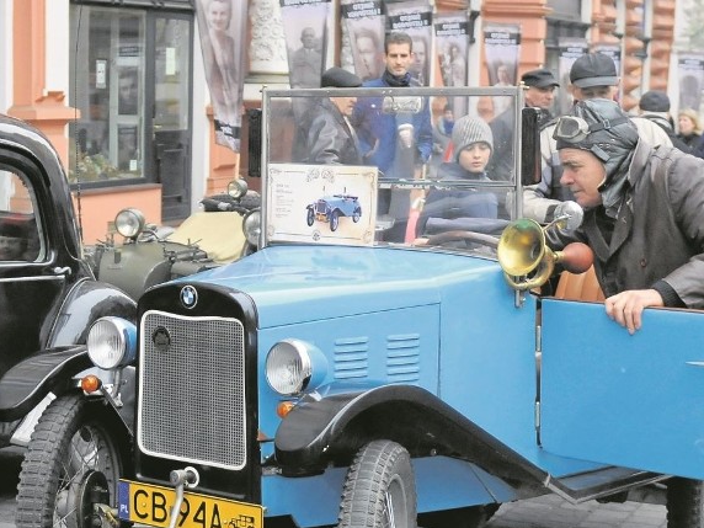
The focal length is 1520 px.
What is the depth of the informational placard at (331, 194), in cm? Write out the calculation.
Edges: (264, 204), (377, 204)
Physical size ≈ 40.4 cm
Size in pixels = 377 - 264 = 113 px
Distance from the camera = focal length × physical size / size in pixels = 1520 × 40.4 / 113 = 543.4 cm
